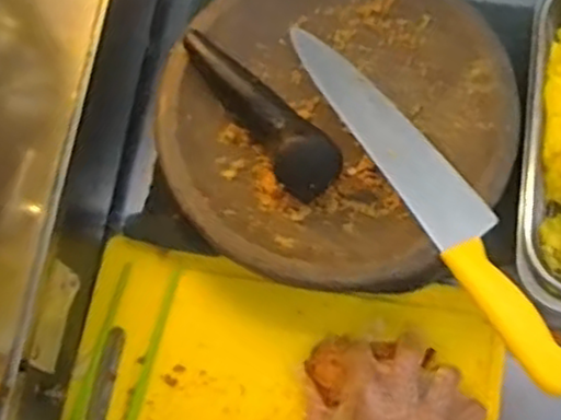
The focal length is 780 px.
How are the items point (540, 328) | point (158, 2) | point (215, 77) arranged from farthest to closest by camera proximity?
point (158, 2) > point (215, 77) > point (540, 328)

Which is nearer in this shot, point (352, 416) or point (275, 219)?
point (352, 416)

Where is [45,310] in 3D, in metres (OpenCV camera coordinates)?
(-0.170, 0.073, 0.581)

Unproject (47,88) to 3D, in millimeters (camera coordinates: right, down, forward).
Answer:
(-166, -86, 587)

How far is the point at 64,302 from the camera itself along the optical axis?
0.613 meters

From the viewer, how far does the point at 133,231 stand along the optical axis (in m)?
0.692

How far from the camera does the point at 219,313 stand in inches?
25.80

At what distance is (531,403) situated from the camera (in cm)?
66.2

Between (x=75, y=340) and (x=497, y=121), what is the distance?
392mm

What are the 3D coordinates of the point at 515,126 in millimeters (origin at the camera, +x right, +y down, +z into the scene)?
(191, -68, 632)

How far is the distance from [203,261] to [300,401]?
14.8 cm

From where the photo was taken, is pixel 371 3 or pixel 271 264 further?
pixel 371 3

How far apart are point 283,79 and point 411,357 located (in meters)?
0.274

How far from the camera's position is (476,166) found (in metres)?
0.631

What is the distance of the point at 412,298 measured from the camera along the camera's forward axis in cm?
64.2

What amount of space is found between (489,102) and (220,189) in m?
0.231

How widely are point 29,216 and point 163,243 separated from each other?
144 millimetres

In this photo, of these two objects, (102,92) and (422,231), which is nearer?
(422,231)

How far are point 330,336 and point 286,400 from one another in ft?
0.206

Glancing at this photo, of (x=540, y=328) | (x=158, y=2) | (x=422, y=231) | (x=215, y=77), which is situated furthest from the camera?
(x=158, y=2)

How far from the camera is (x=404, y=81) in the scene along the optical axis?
68.7 cm

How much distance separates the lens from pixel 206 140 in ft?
2.170

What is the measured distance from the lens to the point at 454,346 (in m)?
0.636
